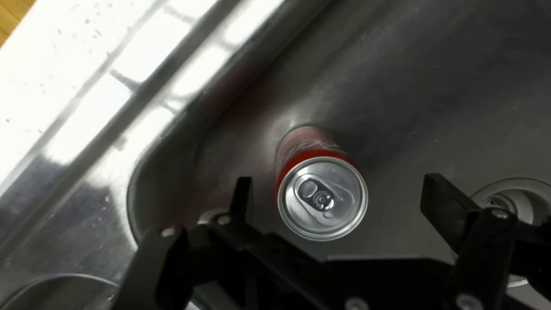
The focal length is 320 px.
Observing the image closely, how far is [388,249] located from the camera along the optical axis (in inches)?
12.54

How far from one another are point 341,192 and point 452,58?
174 mm

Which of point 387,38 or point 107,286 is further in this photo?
point 387,38

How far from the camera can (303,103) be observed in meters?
0.279

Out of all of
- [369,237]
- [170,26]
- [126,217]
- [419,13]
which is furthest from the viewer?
[369,237]

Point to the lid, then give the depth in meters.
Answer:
[322, 198], 0.189 meters

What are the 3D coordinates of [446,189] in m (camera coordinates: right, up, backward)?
(0.074, -0.015, -0.139)

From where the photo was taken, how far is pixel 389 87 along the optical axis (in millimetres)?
276

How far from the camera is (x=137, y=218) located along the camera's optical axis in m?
0.174

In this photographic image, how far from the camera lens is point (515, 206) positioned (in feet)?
1.048

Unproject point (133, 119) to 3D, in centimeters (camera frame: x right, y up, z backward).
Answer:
(-7.1, 1.8, -15.5)

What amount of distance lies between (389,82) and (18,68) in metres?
0.254

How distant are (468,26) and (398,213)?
0.176m

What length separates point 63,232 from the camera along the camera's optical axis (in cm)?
17.1

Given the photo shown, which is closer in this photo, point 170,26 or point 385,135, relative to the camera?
point 170,26

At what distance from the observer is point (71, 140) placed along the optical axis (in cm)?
15.3

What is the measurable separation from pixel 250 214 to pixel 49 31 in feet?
0.399

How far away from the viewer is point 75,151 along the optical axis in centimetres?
15.5

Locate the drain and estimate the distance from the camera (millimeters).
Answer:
(522, 200), 317 millimeters
